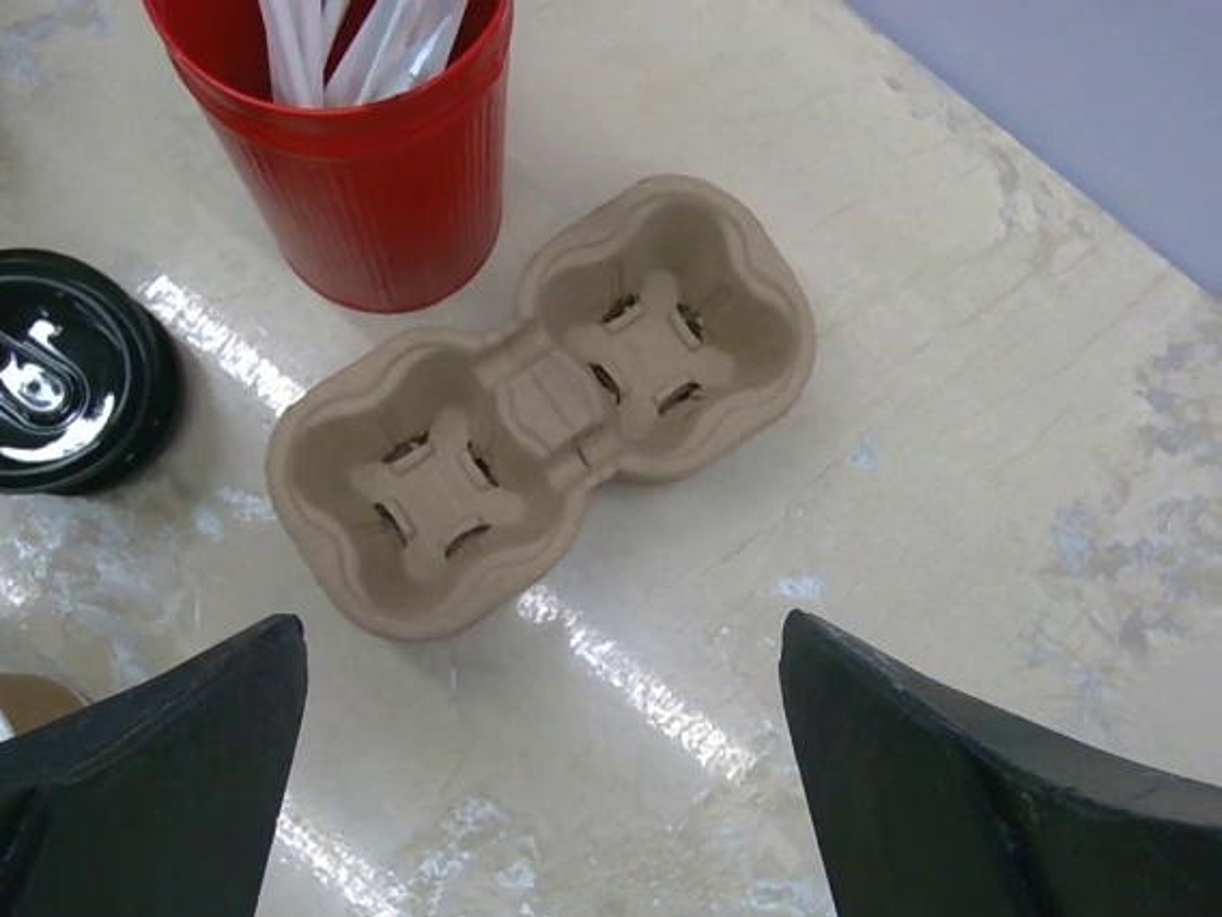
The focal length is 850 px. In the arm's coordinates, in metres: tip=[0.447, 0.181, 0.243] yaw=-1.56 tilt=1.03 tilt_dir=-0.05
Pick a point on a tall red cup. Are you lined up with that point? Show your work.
Tall red cup: at (377, 194)
Where the gripper would land if lowered vertically: (503, 647)
Gap right in the picture ≈ -0.045 m
Gap up in the picture ≈ 0.146 m
Picture right, in the arm's axes = (cos(yaw), sin(yaw)) = (cos(-1.56), sin(-1.56)) = (0.011, -1.000)
Picture up, in the arm's axes = (-sin(yaw), cos(yaw)) = (1.000, 0.011)
Move = gap right * picture right + gap up * picture up = -0.045 * (0.011, -1.000) + 0.146 * (1.000, 0.011) = (0.146, 0.047) m
Goal = tip + move = (0.447, 0.181) + (0.146, 0.047) = (0.593, 0.228) m
Distance to move = sqrt(0.146^2 + 0.047^2) = 0.153 m
Lined up (within 0.02 m)? 0.153 >= 0.02, so no
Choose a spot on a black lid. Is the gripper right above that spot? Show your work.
Black lid: at (29, 375)
Where the gripper would land if lowered vertically: (503, 647)
Gap right in the picture ≈ -0.186 m
Gap up in the picture ≈ 0.103 m
Picture right, in the arm's axes = (cos(yaw), sin(yaw)) = (cos(-1.56), sin(-1.56)) = (0.011, -1.000)
Picture up, in the arm's axes = (-sin(yaw), cos(yaw)) = (1.000, 0.011)
Move = gap right * picture right + gap up * picture up = -0.186 * (0.011, -1.000) + 0.103 * (1.000, 0.011) = (0.101, 0.187) m
Goal = tip + move = (0.447, 0.181) + (0.101, 0.187) = (0.548, 0.368) m
Distance to move = sqrt(0.101^2 + 0.187^2) = 0.213 m
Lined up (within 0.02 m)? 0.213 >= 0.02, so no
